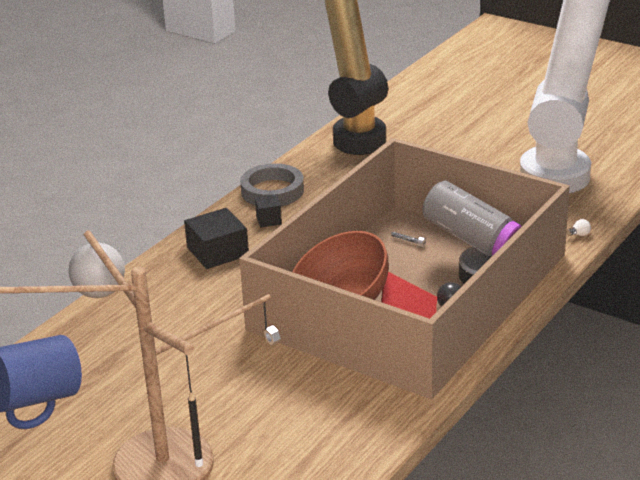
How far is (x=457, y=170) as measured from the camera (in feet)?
6.813

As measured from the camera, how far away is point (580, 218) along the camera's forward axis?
84.01 inches

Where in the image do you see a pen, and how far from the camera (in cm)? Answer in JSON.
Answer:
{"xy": [195, 429], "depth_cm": 155.0}

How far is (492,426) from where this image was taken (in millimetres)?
2709

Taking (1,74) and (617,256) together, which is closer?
(617,256)

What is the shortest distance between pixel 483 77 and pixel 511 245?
78.6 cm

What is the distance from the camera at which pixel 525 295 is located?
1.953 m

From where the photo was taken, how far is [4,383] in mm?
1452

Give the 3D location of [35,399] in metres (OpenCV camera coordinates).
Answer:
(-0.306, 0.172, 1.472)

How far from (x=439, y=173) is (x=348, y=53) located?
0.298 metres

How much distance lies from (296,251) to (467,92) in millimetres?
704

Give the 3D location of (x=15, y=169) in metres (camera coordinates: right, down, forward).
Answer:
(-0.821, -0.190, 3.688)

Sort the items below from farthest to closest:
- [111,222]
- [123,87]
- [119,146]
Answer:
[123,87]
[119,146]
[111,222]

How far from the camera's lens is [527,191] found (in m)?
2.021

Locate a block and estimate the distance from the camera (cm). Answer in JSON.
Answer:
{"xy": [268, 211], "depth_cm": 213.5}

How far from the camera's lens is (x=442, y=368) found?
5.811ft

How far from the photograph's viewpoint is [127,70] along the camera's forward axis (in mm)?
4198

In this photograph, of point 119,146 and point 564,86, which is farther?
point 119,146

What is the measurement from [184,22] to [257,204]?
2345 mm
